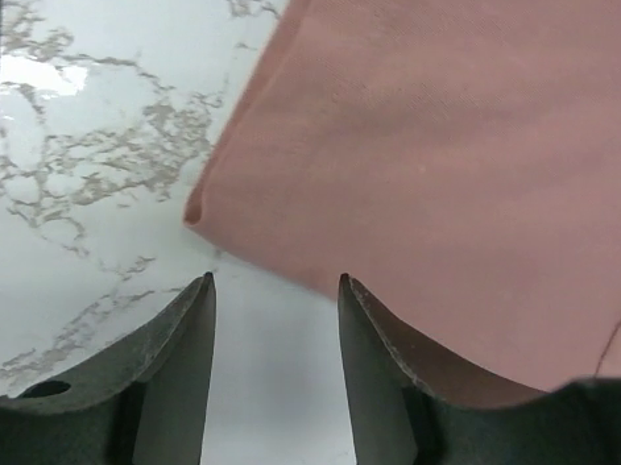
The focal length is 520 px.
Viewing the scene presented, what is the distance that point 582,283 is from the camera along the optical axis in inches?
8.49

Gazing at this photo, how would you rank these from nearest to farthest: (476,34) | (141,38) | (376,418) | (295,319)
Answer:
(376,418)
(141,38)
(476,34)
(295,319)

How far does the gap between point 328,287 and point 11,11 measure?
12.7cm

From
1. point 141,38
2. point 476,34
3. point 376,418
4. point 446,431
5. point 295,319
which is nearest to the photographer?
point 446,431

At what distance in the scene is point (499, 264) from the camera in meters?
0.200

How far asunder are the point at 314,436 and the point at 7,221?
14.0 centimetres

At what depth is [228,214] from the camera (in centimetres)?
16.4

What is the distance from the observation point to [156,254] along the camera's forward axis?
16.3cm

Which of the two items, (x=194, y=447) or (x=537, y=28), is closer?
(x=194, y=447)

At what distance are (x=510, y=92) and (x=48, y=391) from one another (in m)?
0.162

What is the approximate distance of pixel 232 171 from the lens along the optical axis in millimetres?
159

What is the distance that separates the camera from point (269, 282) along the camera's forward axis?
0.177 meters

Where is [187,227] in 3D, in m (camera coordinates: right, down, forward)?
(-0.039, -0.002, 0.162)

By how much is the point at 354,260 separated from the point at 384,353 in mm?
89

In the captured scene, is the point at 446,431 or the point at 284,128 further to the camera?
the point at 284,128

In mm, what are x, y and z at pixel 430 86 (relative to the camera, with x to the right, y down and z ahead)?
(38, -47, 166)

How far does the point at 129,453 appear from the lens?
0.068 metres

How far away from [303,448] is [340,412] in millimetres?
21

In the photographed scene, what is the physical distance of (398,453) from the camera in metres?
0.079

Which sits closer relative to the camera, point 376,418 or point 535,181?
point 376,418

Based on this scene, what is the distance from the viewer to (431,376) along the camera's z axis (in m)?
0.084

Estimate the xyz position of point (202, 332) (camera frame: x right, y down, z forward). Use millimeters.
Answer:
(-27, 25, 126)

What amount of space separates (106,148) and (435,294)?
0.128 m
